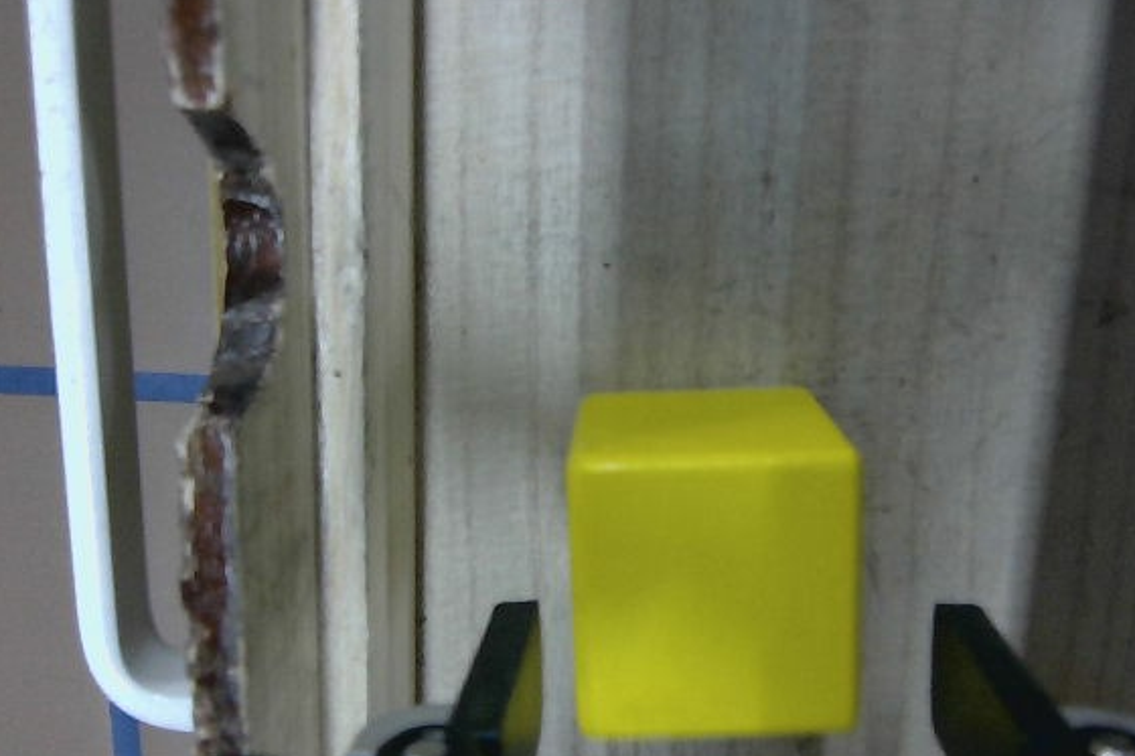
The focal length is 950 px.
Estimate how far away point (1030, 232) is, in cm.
19.4
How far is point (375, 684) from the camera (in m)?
0.17
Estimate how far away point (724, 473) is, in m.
0.15
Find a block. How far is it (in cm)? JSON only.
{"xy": [712, 501], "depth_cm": 15.4}
